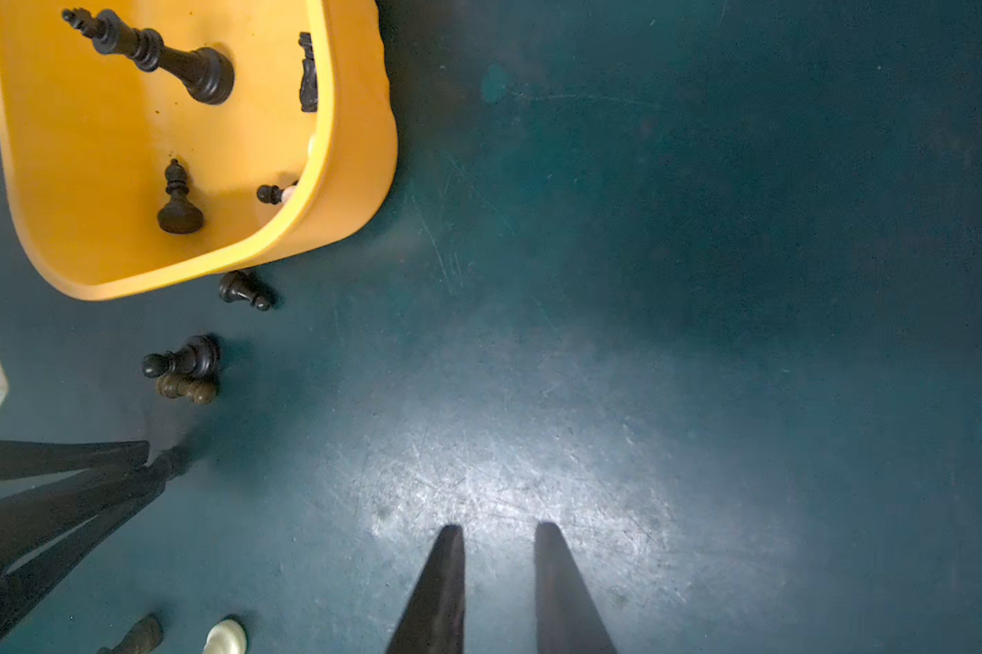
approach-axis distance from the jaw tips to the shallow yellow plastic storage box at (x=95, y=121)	18 centimetres
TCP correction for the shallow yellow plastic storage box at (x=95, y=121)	19 centimetres to the left; 6 centimetres up
